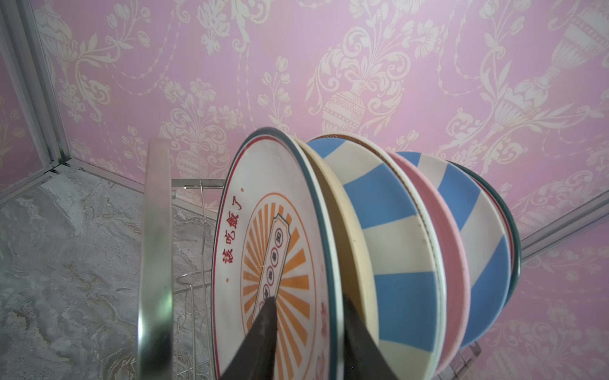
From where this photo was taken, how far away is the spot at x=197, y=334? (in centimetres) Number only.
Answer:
41.0
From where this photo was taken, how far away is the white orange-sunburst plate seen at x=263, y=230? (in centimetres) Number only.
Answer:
17.1
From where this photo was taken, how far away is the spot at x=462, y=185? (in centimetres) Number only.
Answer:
20.3
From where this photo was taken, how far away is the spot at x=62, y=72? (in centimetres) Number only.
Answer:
44.4
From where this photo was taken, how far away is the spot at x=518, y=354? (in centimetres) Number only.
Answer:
53.2
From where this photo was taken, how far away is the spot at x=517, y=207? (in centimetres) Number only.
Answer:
52.1
